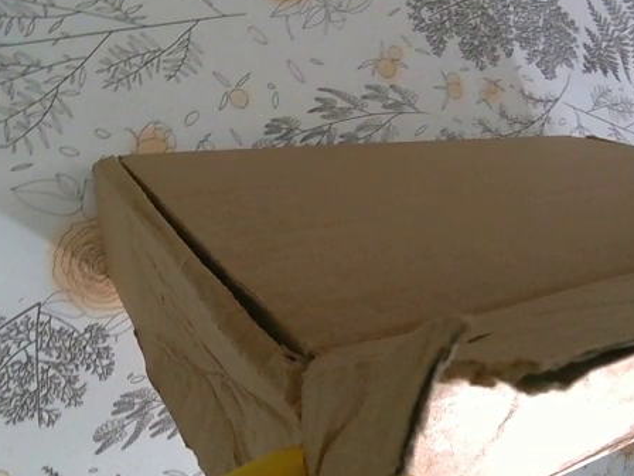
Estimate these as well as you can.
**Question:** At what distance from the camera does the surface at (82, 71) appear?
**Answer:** I'd say 23.1 cm.

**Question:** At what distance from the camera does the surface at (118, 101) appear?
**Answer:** I'd say 23.6 cm.

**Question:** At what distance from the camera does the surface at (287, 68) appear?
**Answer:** I'd say 27.7 cm.

